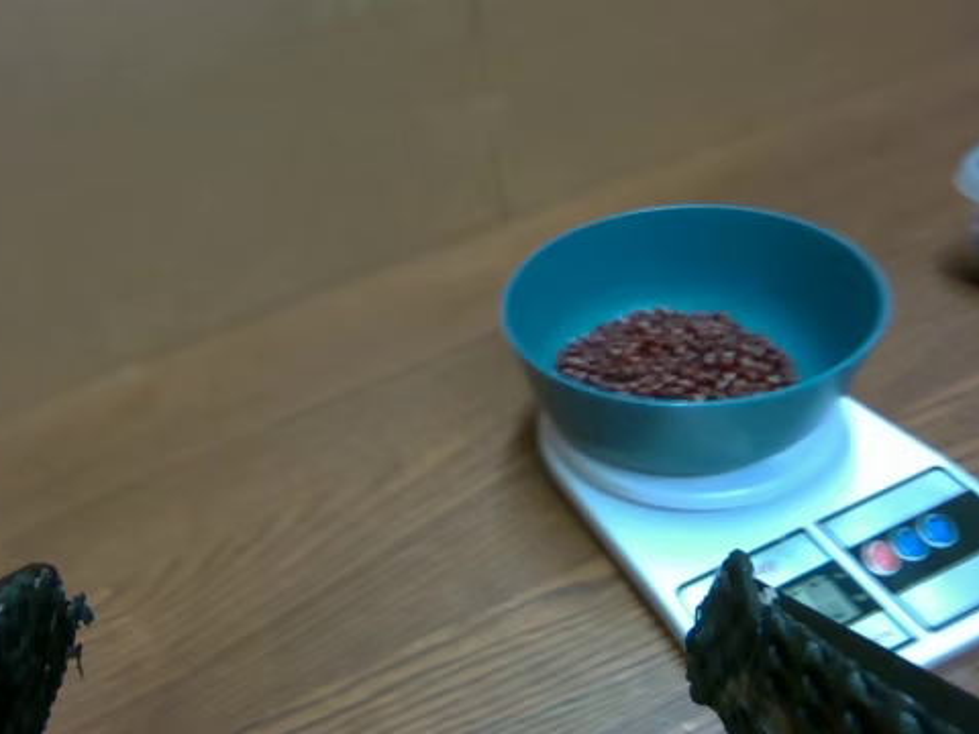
The bowl seen at (741, 261) right of the gripper? Yes or no?
=> Yes
need to line the fingers up with the scale seen at (871, 529), which way, left or right? Tell me briefly.
=> Hmm, right.
How far is the scale seen at (871, 529) in front of your fingers, counting only the gripper's forward direction? Tell me briefly.
=> The scale seen at (871, 529): 15.5 cm.
What's the distance from my viewpoint to the bowl seen at (741, 261)? Tell me briefly.
=> The depth is 36.1 cm.
